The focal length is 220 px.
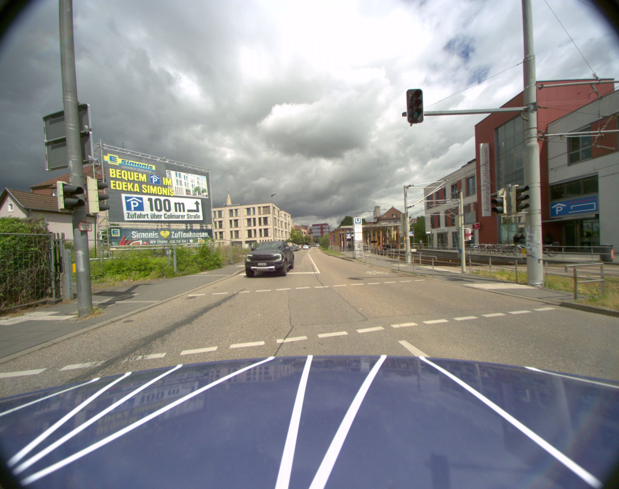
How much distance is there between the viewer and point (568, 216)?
766 inches

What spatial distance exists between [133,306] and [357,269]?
1131cm

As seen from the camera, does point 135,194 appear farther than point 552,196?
No

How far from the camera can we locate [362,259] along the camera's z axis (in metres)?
21.1

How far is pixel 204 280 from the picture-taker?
1052 centimetres

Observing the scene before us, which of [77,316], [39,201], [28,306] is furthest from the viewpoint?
[39,201]

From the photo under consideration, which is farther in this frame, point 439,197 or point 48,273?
point 439,197

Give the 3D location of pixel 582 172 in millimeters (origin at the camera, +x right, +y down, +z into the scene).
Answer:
(22915, -6269, 18339)

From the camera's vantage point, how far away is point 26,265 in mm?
5659

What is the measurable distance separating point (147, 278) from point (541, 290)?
16027mm

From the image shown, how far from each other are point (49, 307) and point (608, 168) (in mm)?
32947

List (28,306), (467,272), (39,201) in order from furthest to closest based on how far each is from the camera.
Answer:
(39,201), (467,272), (28,306)

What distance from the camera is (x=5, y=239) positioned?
539 centimetres

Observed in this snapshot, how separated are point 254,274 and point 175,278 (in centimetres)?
403

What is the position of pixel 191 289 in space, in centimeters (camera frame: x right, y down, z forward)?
(-465, 168, 848)

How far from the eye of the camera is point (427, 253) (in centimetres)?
3099

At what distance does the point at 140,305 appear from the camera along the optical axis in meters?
6.46

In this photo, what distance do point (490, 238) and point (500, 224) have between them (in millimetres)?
2078

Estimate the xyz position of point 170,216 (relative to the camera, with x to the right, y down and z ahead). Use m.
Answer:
(-9.39, -2.03, 14.56)

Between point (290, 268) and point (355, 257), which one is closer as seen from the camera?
point (290, 268)

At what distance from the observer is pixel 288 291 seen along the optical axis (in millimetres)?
7887

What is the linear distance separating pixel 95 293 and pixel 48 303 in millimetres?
2148

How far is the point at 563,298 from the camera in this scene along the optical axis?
6.15 meters
